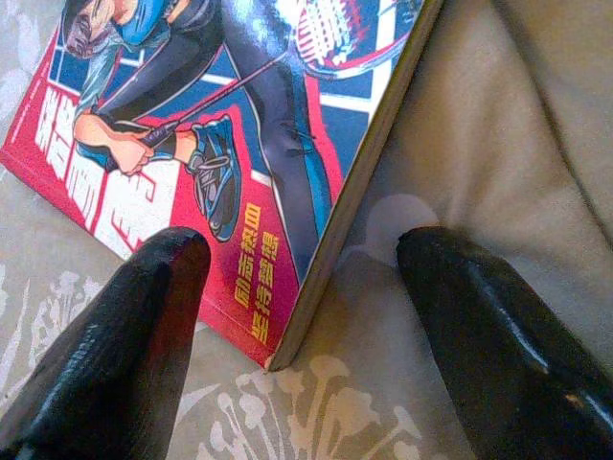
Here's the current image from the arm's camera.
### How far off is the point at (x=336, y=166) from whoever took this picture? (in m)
0.093 metres.

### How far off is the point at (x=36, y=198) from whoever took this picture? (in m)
0.186 metres.

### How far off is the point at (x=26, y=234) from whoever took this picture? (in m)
0.186 metres.

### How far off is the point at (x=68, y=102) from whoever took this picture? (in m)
0.174 metres.

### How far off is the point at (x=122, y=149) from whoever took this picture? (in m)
0.144 metres.

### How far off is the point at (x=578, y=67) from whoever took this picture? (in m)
0.080 metres.

